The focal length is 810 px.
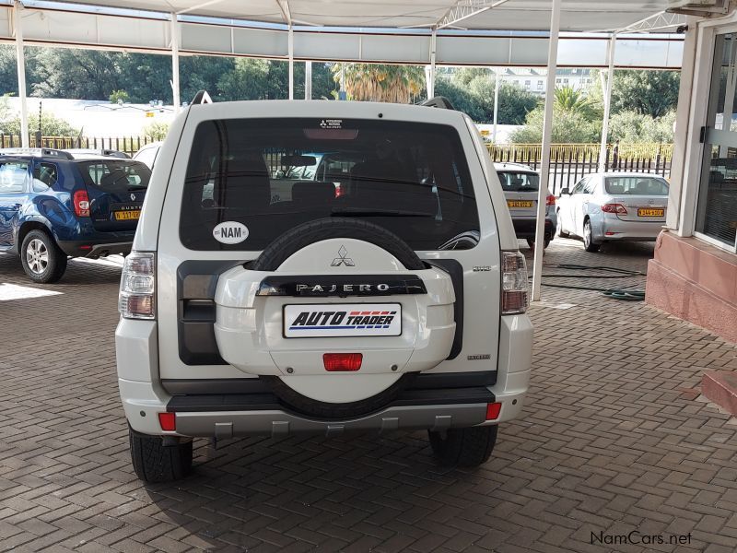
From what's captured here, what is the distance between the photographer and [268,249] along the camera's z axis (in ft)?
11.8

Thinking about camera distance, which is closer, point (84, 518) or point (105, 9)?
point (84, 518)

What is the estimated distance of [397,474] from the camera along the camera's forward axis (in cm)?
471

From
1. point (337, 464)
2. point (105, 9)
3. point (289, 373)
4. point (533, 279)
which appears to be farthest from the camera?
point (105, 9)

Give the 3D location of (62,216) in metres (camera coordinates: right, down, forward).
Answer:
(-4.09, -0.81, 10.84)

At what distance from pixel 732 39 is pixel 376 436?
652cm

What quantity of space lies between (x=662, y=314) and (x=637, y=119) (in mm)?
53996

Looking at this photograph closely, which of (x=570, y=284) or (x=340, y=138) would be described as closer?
(x=340, y=138)

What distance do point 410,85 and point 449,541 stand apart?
1672 inches

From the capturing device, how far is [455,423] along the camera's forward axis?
3.85m

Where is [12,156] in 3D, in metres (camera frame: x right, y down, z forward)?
(-5.13, -1.73, 11.69)

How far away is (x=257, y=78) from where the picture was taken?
238 feet

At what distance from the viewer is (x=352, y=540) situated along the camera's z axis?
385cm

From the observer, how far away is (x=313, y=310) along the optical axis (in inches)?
141

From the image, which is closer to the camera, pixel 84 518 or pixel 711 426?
pixel 84 518

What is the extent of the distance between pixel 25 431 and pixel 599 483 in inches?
145

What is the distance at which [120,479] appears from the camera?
4570 mm

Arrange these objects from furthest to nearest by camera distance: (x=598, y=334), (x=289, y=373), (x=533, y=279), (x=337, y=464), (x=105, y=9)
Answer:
(x=105, y=9) → (x=533, y=279) → (x=598, y=334) → (x=337, y=464) → (x=289, y=373)

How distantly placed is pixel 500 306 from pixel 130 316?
1759mm

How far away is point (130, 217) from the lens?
11141mm

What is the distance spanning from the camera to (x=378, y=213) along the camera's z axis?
3.90m

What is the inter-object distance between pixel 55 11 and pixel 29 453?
17.9 meters

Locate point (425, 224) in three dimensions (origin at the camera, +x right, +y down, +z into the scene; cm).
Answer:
(27, -25, 393)
